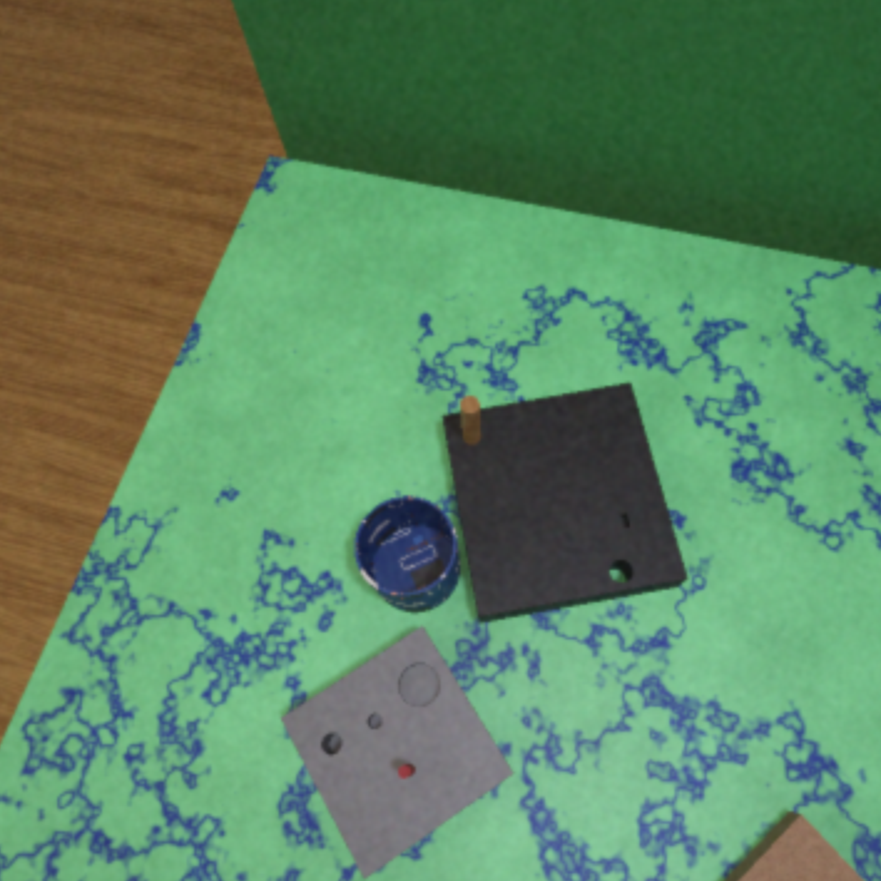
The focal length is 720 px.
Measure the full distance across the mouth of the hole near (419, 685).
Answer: approx. 2.8 cm
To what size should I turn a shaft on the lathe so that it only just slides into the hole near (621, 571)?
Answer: approx. 1.6 cm
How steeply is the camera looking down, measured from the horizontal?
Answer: approx. 67 deg
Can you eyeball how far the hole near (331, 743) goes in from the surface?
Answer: approx. 2.6 cm
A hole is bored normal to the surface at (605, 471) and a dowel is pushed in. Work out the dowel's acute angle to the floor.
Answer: approx. 90 deg
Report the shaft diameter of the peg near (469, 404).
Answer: approx. 1.3 cm
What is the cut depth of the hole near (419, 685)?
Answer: approx. 0.8 cm
